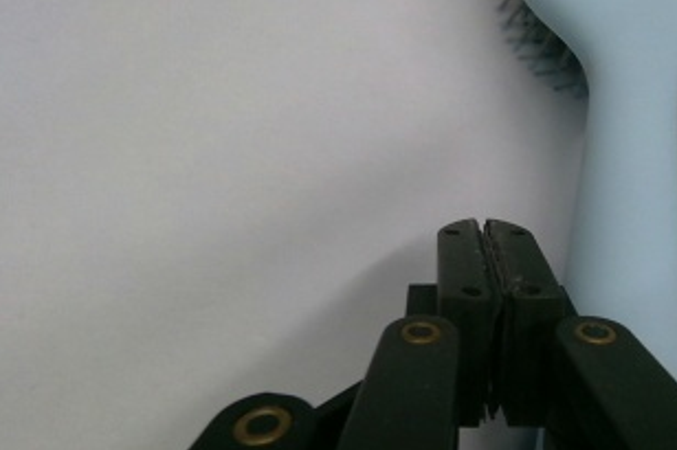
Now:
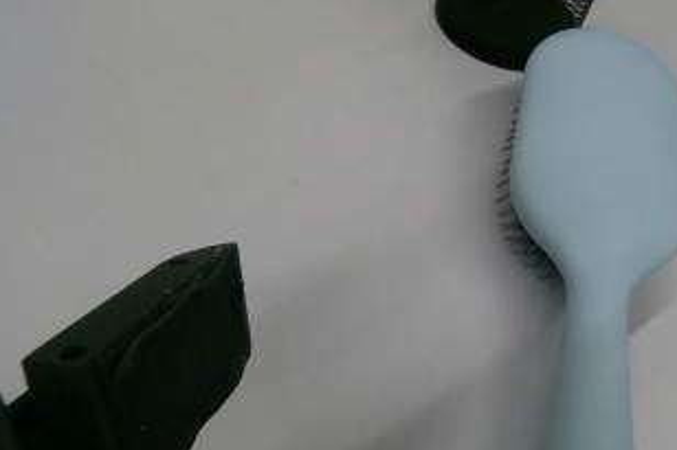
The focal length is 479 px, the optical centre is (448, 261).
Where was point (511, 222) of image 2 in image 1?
[514, 17]
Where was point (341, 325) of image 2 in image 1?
[297, 163]
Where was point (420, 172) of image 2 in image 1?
out of view
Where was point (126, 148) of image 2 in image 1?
out of view
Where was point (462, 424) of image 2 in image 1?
hidden
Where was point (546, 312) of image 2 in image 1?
[567, 131]
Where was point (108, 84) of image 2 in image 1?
out of view
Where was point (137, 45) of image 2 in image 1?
out of view
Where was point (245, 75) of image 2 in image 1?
out of view
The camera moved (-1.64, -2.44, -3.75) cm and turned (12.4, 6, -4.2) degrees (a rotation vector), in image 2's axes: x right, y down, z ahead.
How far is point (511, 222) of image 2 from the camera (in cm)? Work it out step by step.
Match in image 1: (514, 17)
Lens distortion: small
Corrected for the turn = (514, 17) rotated by (-12.4, -6, 4.2) degrees = (473, 141)
Shift in y = 141 - 222 = -81 px
Pixels from centre = 141 - 261 = -120 px
Depth = (focal length * move down - pixels from centre * move ahead) / shift = (479 * (-2.44) - (-120) * (-3.75)) / (-81) = (-1168.76 - 450) / (-81) = -1618.76 / (-81) = 20.0 cm
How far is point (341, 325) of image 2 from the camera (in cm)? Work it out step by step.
Match in image 1: (297, 163)
Lens distortion: small
Corrected for the turn = (297, 163) rotated by (-12.4, -6, 4.2) degrees = (248, 254)
Shift in x = 248 - 341 = -93 px
Pixels from centre = 248 - 448 = -200 px
Depth = (focal length * move right - pixels from centre * move ahead) / shift = (479 * (-1.64) - (-200) * (-3.75)) / (-93) = (-785.56 - 750) / (-93) = -1535.56 / (-93) = 16.5 cm
